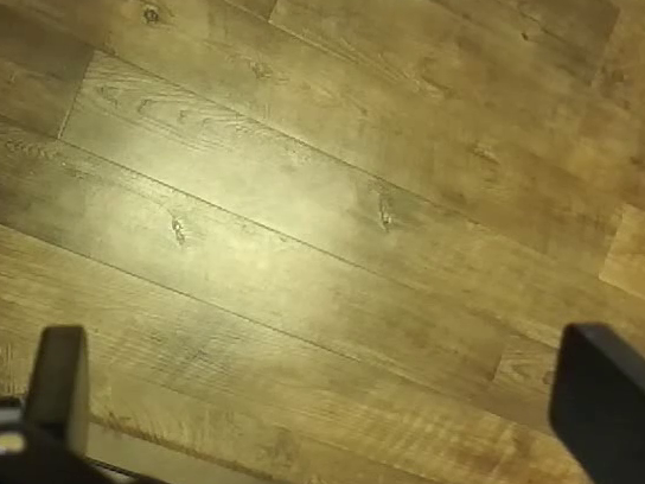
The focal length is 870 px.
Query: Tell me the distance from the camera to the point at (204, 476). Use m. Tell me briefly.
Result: Maybe 1.44 metres.
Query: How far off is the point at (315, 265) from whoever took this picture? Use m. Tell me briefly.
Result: Roughly 1.51 metres from the viewpoint.
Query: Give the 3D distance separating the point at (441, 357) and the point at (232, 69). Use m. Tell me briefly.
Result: approx 0.64 metres
